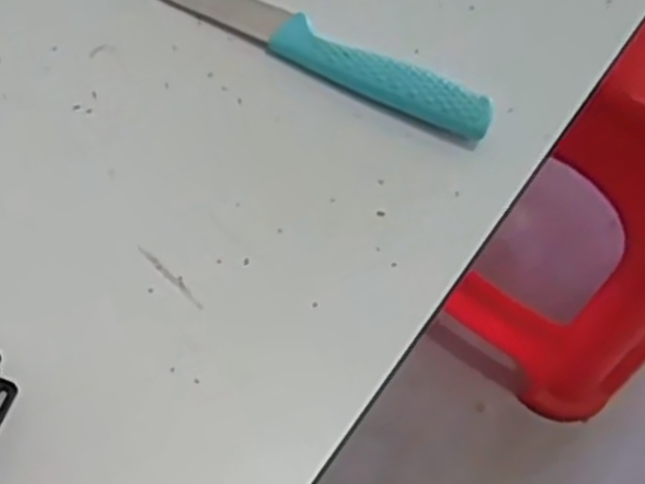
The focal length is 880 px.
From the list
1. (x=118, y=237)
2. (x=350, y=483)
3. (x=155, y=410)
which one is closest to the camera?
(x=155, y=410)

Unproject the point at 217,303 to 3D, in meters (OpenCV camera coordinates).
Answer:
(-0.042, 0.025, 0.347)

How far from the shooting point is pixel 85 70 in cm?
39.6

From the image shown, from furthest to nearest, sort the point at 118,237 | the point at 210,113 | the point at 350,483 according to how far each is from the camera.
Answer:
the point at 350,483 > the point at 210,113 > the point at 118,237

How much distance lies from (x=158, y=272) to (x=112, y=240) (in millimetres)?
25

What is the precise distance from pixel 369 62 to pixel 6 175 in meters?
0.164

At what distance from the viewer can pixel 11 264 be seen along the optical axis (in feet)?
1.132

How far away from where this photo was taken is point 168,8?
16.34 inches

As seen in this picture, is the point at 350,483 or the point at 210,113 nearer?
the point at 210,113

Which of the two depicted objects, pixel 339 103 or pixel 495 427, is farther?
pixel 495 427

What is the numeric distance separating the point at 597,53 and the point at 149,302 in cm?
23.2

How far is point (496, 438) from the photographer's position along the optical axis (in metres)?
1.139

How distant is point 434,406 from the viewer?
1121mm

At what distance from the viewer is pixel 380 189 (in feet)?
1.250

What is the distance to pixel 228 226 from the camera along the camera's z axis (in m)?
0.365

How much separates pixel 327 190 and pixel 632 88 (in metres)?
0.588

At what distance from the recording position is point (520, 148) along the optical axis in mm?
398

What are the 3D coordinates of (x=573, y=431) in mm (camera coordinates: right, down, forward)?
(318, 246, 1159)

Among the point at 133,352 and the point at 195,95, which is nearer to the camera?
the point at 133,352

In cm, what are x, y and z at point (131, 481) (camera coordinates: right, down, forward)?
(-7.0, 8.8, 30.8)

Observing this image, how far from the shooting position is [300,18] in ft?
1.343

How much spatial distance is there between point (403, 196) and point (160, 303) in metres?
0.112

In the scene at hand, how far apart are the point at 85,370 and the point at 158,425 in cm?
3.6
